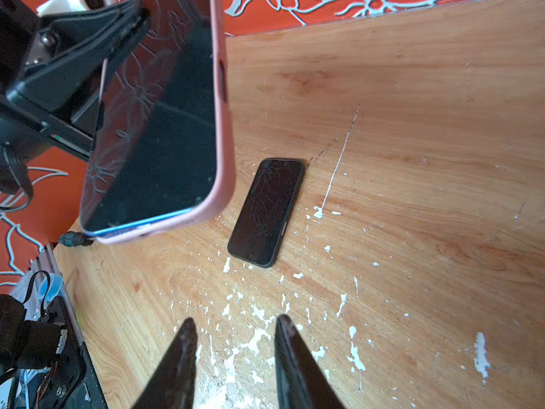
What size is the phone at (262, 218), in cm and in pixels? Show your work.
Real size: about 15.1 cm
Edges: (248, 261), (283, 158)
Size in pixels = sqrt((283 - 248)^2 + (261 - 158)^2) = 109 px
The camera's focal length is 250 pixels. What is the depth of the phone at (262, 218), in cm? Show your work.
Distance from the camera = focal length * real size / size in pixels = 250 * 15.1 / 109 = 34.6 cm
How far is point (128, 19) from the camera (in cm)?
15.7
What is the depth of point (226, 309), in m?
0.32
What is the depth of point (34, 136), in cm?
19.1
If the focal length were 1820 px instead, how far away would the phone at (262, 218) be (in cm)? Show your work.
Distance from the camera = focal length * real size / size in pixels = 1820 * 15.1 / 109 = 252.1 cm
